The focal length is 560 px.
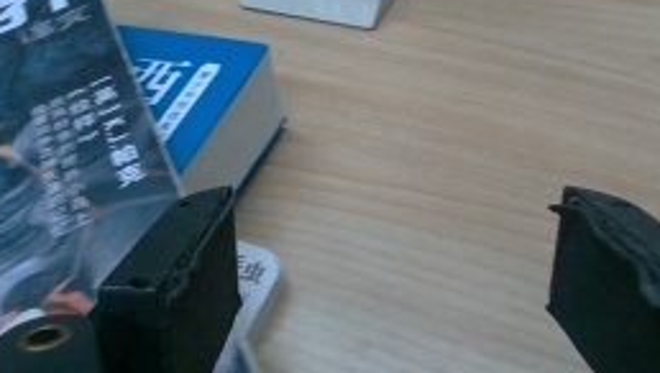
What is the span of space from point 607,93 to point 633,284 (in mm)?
174

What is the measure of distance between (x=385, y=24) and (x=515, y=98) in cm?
8.0

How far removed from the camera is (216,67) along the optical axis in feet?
0.672

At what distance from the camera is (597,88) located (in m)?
0.227

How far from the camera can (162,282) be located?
68 millimetres

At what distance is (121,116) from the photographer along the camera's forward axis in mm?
181

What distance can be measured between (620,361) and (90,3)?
226mm

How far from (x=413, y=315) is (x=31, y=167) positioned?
12.8 centimetres

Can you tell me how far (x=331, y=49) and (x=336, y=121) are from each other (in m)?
0.049

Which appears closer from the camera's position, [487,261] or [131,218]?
[131,218]

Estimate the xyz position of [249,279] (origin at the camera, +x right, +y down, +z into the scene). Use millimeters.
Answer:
(-27, 31, 187)

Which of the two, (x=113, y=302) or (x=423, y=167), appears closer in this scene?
(x=113, y=302)

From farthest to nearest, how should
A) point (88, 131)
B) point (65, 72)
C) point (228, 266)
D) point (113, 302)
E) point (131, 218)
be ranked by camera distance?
point (65, 72) > point (88, 131) > point (131, 218) > point (228, 266) > point (113, 302)

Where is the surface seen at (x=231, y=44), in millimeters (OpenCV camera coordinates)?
(-37, -54, 212)

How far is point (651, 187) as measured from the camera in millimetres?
194

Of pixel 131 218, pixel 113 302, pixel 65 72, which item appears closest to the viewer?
pixel 113 302

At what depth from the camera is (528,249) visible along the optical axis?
0.188m

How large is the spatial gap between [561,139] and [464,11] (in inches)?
3.64

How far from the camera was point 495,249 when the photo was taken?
0.190 metres

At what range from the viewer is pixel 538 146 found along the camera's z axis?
213 mm

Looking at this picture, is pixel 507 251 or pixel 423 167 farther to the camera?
pixel 423 167

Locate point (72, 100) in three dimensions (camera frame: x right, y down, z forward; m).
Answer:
(-0.087, -0.029, 0.190)

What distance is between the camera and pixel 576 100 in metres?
0.225
